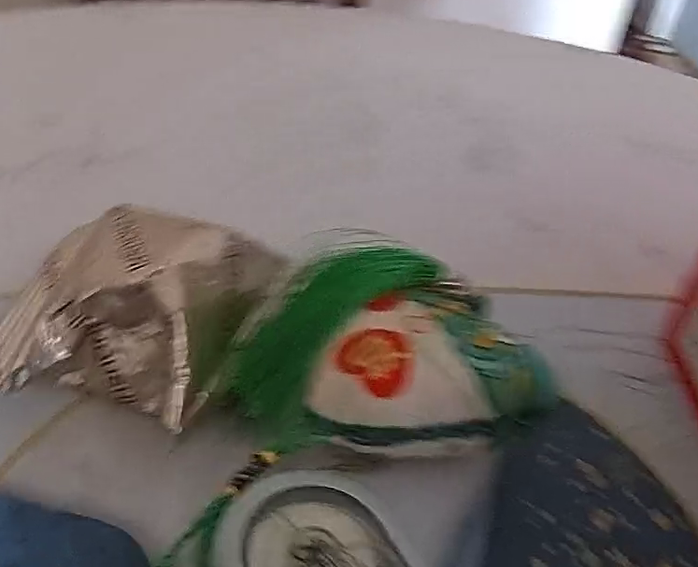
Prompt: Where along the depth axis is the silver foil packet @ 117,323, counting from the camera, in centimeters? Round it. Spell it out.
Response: nineteen centimetres

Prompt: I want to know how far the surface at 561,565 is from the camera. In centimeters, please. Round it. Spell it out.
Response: nineteen centimetres

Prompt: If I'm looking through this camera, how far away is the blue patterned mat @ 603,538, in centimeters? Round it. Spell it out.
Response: twenty centimetres

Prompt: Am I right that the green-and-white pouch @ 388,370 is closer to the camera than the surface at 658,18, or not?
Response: yes

